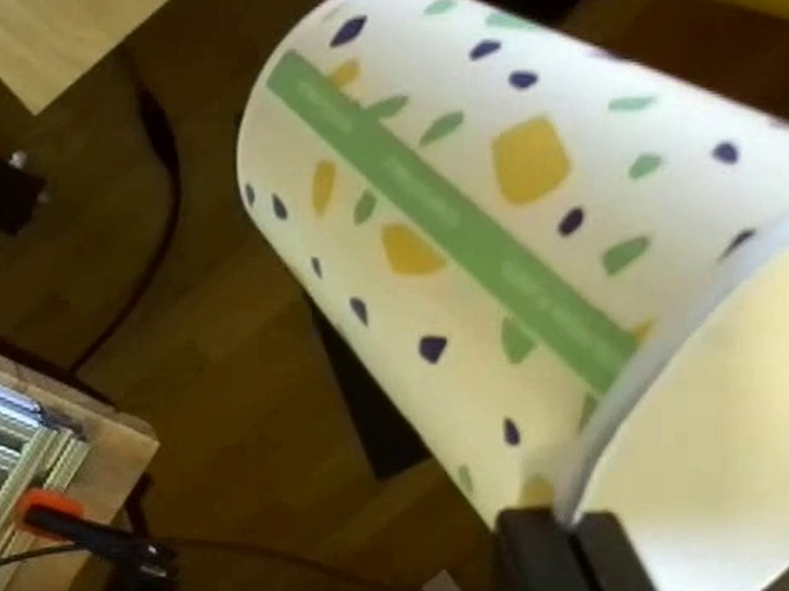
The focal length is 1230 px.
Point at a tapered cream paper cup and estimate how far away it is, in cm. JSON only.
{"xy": [648, 294], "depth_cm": 15.4}
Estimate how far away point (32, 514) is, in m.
0.76
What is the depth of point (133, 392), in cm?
164.1
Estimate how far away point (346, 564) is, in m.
1.90
